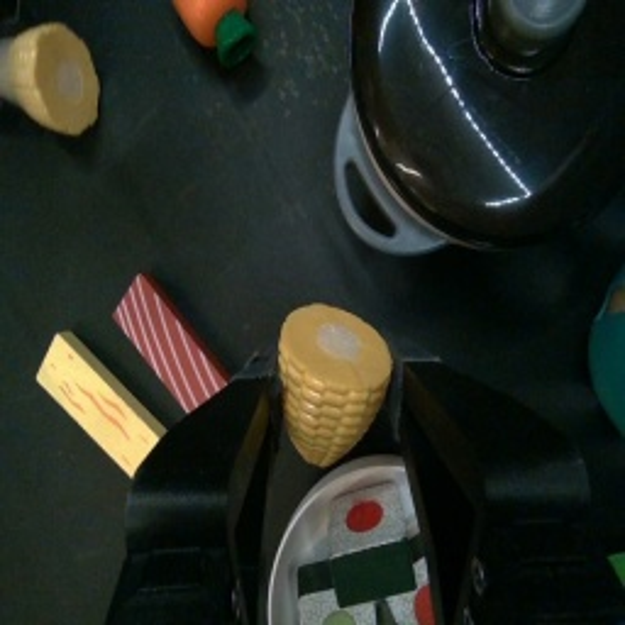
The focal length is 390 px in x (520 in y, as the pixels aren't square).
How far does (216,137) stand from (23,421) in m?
0.169

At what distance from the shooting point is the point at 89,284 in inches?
8.55

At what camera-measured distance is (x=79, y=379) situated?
210 mm

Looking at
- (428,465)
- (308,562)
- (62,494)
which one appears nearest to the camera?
(428,465)

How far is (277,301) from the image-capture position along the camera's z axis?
204 mm

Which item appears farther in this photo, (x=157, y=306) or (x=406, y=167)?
(x=157, y=306)

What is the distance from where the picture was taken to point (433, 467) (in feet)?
0.372

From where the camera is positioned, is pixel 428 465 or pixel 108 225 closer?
pixel 428 465

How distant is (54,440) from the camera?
222mm

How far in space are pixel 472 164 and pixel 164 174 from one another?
0.161 meters

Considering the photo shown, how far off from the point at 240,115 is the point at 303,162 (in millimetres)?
40

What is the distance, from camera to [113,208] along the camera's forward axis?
0.215 m

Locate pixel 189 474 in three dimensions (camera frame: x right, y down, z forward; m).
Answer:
(-0.025, 0.024, 0.076)

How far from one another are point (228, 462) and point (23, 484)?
0.220 meters

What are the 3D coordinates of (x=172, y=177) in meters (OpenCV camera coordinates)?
(-0.078, -0.055, 0.210)

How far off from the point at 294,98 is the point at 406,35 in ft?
0.292

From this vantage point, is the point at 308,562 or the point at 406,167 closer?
the point at 406,167

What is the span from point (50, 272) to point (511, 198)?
0.238 metres

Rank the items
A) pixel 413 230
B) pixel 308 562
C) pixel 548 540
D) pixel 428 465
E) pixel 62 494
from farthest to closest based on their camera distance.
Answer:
pixel 62 494 > pixel 308 562 > pixel 413 230 > pixel 428 465 > pixel 548 540

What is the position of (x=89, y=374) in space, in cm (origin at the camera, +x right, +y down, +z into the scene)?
(-12.4, 2.6, 20.9)

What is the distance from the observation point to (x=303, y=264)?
20.2cm

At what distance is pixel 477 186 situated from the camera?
4.92 inches

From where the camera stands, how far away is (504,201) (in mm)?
125
